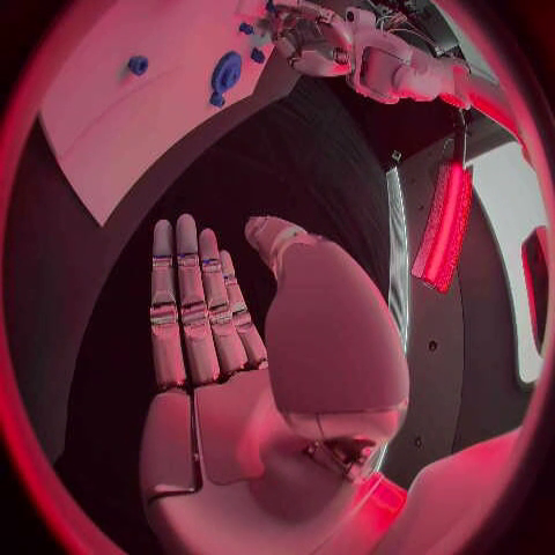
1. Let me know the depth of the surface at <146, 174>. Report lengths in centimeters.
17.5 cm
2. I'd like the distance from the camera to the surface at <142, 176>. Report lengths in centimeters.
16.9 cm
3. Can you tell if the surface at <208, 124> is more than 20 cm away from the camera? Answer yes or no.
Yes
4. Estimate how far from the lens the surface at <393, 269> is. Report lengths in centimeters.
148.2 cm
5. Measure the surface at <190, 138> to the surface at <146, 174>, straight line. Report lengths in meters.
0.104 m
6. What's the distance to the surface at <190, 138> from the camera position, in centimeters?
22.5 cm
